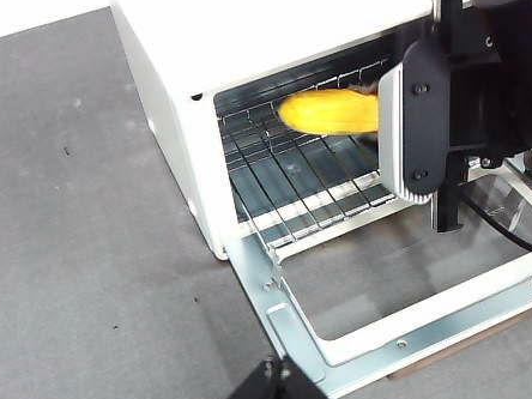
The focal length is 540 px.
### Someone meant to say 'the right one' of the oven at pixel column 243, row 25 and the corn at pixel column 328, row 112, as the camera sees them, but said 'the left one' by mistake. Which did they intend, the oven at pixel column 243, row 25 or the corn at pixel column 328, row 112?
the corn

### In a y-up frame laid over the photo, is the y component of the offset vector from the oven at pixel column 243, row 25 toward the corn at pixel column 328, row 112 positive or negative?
negative

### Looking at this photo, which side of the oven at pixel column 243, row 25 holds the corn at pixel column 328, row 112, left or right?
right

